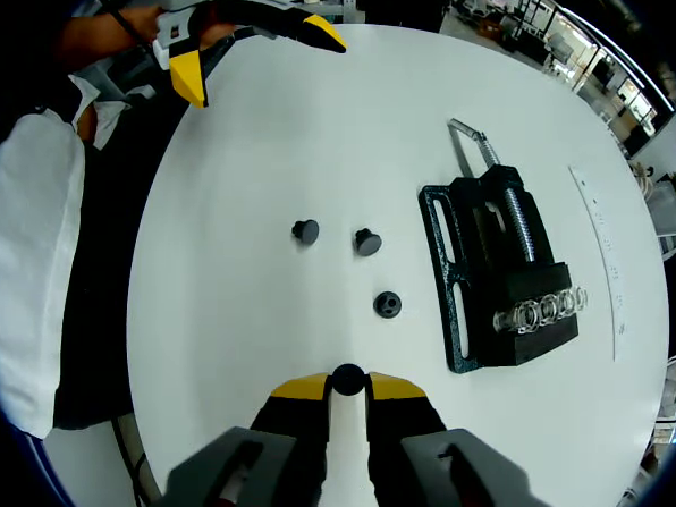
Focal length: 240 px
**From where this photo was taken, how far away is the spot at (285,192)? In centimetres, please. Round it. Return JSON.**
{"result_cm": 20}

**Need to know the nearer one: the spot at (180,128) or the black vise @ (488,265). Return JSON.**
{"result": "black vise @ (488,265)"}

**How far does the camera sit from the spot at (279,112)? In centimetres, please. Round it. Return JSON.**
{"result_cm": 23}

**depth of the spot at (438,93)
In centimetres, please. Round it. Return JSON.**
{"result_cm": 25}

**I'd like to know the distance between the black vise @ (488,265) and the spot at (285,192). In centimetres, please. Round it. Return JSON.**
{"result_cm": 17}

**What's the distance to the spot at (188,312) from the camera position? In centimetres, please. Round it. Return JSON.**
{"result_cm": 16}

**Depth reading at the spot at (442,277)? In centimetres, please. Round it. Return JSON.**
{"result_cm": 16}

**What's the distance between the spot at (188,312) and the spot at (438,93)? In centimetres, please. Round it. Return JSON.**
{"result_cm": 38}

